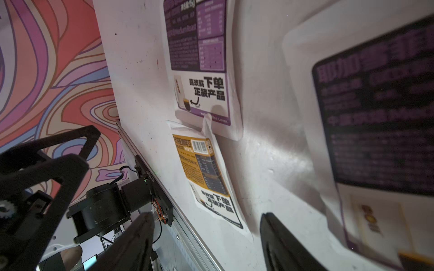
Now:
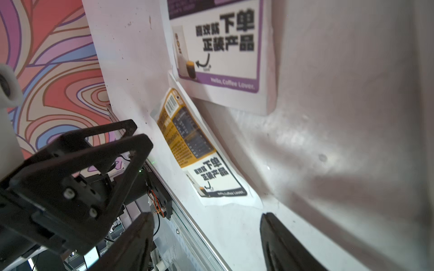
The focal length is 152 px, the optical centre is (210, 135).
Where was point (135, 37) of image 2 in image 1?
[145, 71]
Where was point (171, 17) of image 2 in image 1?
[172, 69]
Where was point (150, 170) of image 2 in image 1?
[154, 180]
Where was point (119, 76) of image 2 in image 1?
[129, 97]
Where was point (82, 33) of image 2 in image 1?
[98, 59]
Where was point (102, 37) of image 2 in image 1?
[116, 64]
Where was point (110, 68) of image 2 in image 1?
[121, 90]
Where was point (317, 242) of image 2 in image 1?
hidden
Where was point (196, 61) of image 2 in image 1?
[190, 100]
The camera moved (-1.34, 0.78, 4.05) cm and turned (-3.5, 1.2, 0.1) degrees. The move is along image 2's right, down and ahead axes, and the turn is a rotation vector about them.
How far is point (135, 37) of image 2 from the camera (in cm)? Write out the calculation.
Same point in image 1: (145, 71)
Lens distortion: small, but non-square pixels can throw off triangulation
Depth by eye ≈ 19.8 cm
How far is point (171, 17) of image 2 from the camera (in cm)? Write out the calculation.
Same point in image 1: (172, 69)
Lens distortion: small, but non-square pixels can throw off triangulation
Depth by eye ≈ 11.3 cm
